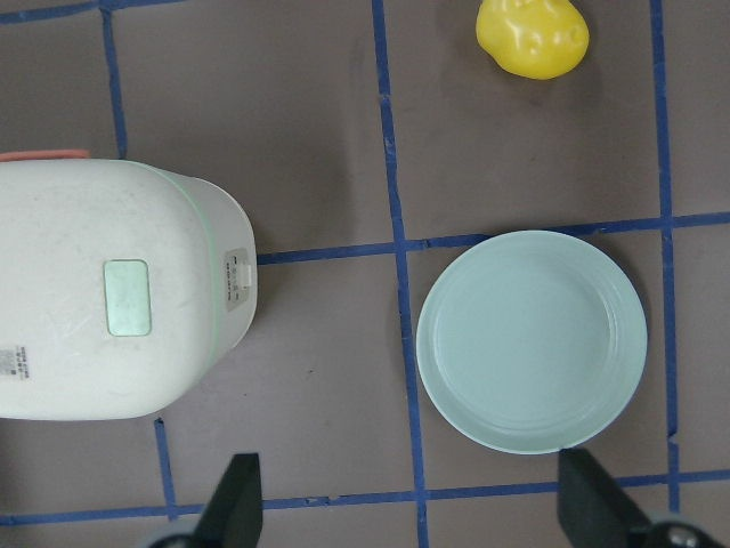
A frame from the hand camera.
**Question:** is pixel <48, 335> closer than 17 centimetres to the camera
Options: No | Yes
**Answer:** No

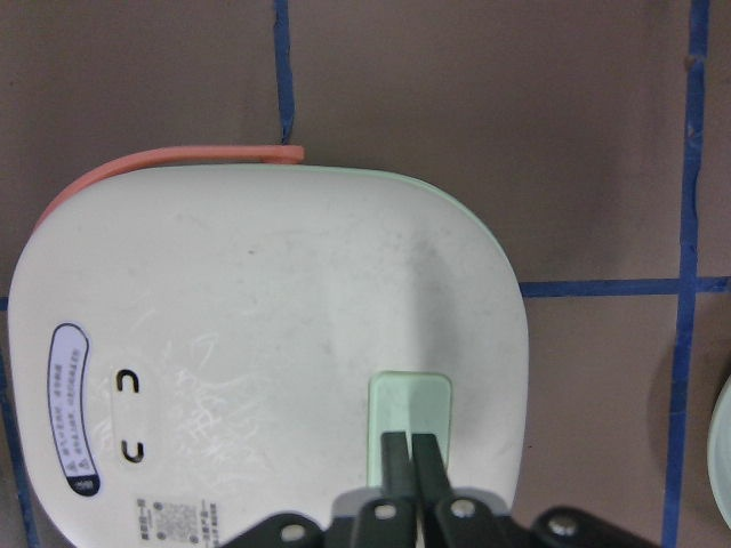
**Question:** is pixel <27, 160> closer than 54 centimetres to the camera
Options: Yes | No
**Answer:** Yes

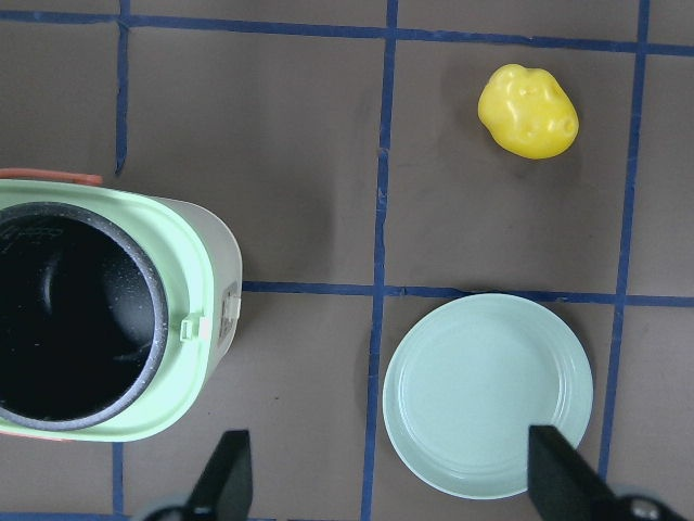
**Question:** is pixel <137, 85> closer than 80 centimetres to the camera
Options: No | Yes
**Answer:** Yes

